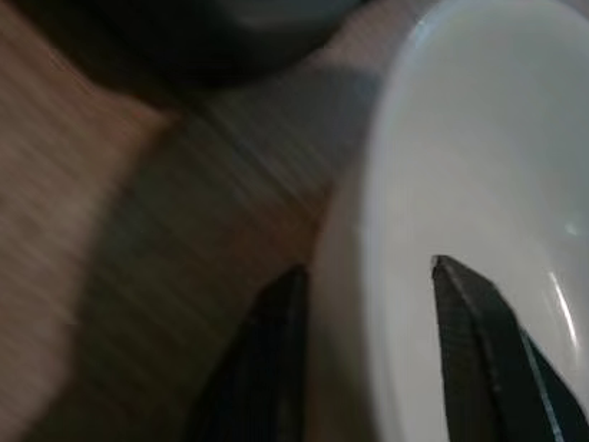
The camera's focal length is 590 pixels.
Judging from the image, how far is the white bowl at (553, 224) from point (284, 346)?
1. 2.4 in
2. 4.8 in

2.

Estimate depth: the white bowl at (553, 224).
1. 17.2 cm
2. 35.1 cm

1.

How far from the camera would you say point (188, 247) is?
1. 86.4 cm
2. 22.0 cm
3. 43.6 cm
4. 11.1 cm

4.

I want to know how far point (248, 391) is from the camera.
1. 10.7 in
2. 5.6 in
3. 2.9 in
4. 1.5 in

3.

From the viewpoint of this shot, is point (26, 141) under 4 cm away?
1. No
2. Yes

1.

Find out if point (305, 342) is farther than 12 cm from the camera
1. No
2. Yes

1.

